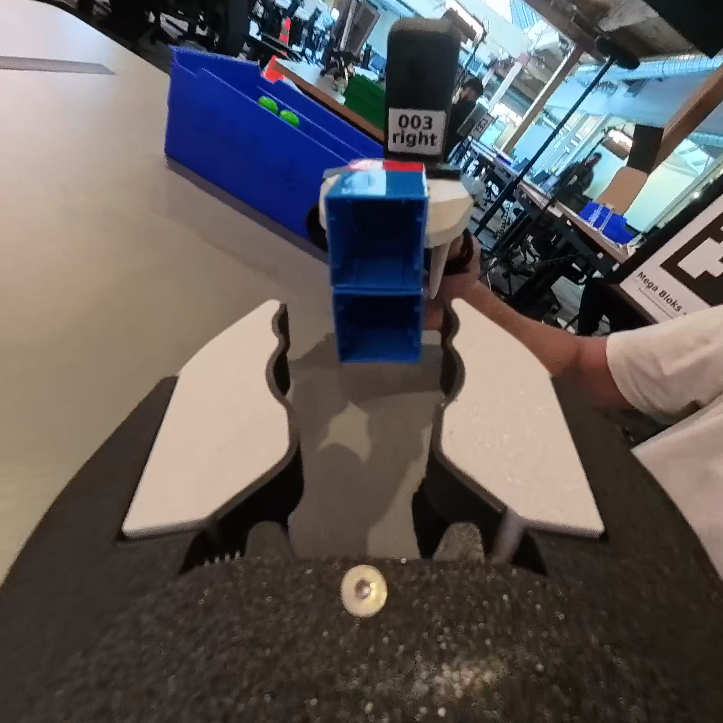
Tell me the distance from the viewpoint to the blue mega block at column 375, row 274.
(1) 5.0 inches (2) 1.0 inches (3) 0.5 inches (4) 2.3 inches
1
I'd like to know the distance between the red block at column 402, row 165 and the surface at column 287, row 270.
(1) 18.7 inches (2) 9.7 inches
2
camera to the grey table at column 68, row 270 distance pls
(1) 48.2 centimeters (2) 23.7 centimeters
2
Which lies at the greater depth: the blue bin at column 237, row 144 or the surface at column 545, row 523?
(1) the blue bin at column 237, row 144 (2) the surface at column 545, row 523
1
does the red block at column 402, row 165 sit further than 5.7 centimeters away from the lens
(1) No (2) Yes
2
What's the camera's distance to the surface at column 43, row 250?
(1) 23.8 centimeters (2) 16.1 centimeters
1
